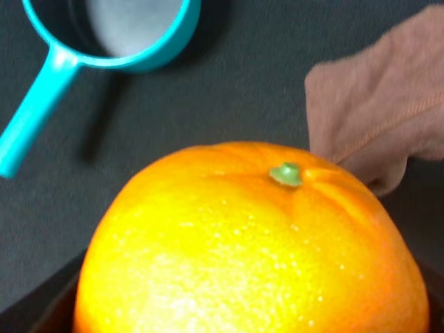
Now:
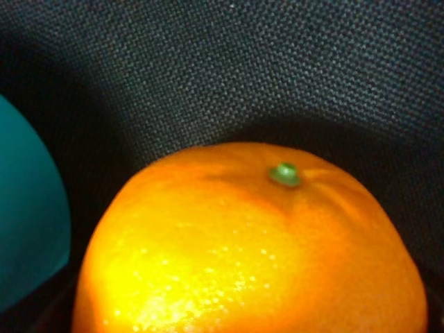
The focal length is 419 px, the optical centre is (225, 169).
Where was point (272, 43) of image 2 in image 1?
out of view
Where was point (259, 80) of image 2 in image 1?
out of view
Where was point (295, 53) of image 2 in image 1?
out of view
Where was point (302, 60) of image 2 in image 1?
out of view
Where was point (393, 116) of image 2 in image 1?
out of view
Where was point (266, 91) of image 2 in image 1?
out of view
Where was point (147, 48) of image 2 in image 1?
out of view
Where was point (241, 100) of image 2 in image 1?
out of view
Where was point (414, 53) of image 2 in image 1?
out of view
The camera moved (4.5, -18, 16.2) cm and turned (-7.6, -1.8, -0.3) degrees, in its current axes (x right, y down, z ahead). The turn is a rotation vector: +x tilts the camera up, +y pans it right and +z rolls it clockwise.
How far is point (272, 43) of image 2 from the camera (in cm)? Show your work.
Match in image 1: out of view, so can't triangulate
Estimated depth ≈ 11.9 cm
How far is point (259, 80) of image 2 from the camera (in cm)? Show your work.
Match in image 1: out of view, so can't triangulate
Estimated depth ≈ 12.2 cm
